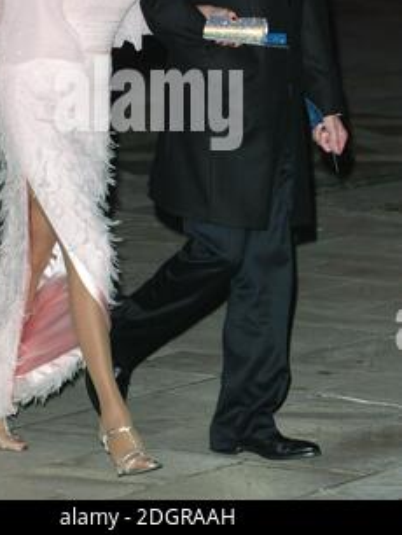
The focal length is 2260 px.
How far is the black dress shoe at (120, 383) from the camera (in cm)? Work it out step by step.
Edge pixels: (130, 372), (98, 414)
Real size parallel to the image plane ≈ 15.8 cm
Apparent size = √((130 − 98)² + (414 − 372)²) = 53 px
Distance from the camera = focal length × real size / apparent size = 2260 × 15.8 / 53 = 673.7 cm
